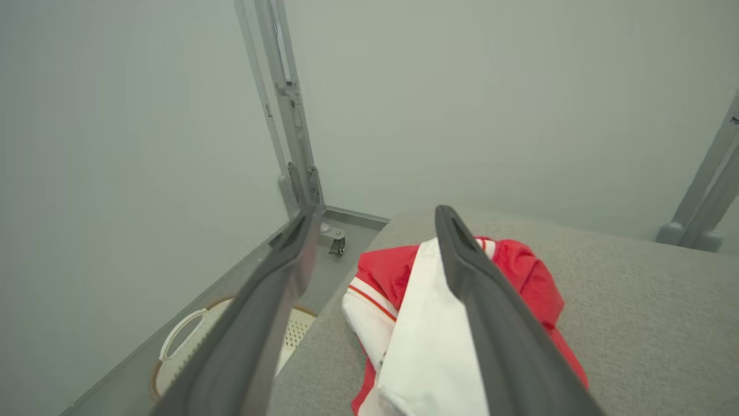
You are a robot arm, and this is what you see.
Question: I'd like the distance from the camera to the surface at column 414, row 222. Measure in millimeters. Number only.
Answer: 450

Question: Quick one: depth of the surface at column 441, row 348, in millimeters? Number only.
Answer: 170

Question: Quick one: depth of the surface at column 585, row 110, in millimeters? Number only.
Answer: 557

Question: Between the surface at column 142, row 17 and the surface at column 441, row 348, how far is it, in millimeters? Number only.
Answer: 717

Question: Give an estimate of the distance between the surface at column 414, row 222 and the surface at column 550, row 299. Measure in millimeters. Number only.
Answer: 249

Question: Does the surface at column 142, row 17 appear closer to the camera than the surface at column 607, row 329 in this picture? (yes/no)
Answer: no

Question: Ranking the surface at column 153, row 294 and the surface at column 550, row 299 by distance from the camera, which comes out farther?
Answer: surface at column 153, row 294

